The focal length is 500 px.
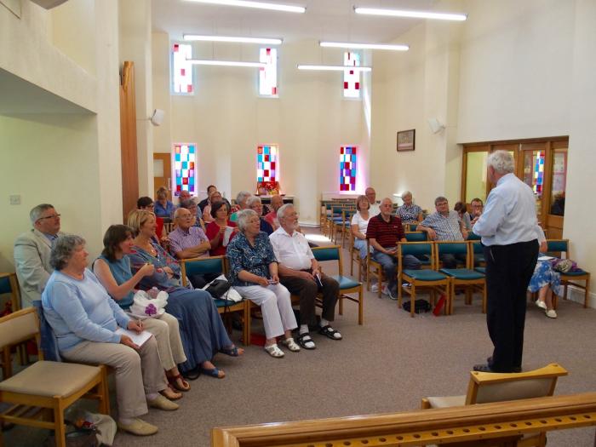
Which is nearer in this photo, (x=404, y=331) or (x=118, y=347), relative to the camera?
(x=118, y=347)

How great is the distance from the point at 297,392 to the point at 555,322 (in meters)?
3.02

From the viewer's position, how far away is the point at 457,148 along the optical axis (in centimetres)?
919

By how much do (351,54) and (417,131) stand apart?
377 cm

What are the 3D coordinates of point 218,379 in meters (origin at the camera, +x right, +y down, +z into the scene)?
(-0.57, 1.12, 3.58)

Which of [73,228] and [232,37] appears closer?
[73,228]

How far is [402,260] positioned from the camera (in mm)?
5484

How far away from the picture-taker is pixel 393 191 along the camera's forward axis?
11.9 metres

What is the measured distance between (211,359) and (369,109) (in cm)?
1012

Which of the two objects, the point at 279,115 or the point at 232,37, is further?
the point at 279,115

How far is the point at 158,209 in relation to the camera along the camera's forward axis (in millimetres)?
7910

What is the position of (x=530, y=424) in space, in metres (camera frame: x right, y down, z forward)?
(0.58, 0.50, 1.24)

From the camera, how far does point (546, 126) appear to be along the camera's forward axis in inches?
266

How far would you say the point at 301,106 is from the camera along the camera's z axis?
12.9m

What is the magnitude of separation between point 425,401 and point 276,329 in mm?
1988

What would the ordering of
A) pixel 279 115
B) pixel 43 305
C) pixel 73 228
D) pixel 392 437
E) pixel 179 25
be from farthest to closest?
1. pixel 279 115
2. pixel 179 25
3. pixel 73 228
4. pixel 43 305
5. pixel 392 437

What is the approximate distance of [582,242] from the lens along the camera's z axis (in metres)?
5.69

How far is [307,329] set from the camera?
4344mm

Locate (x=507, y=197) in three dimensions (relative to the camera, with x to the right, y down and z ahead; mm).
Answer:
(1347, -169, 3188)

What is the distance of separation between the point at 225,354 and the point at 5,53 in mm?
2594

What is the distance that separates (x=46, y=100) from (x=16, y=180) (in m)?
1.13

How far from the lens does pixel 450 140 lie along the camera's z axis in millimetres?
9133

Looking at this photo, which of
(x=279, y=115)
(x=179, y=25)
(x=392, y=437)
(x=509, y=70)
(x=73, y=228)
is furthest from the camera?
(x=279, y=115)
